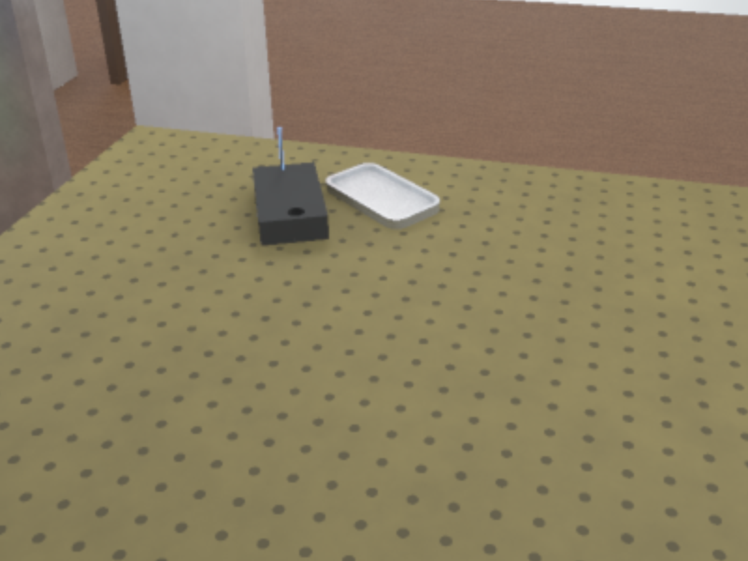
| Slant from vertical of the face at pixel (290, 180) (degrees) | 90 |
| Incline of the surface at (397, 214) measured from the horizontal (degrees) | 5 |
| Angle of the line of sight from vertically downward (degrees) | 56 |
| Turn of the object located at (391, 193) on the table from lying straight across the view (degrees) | 51 |
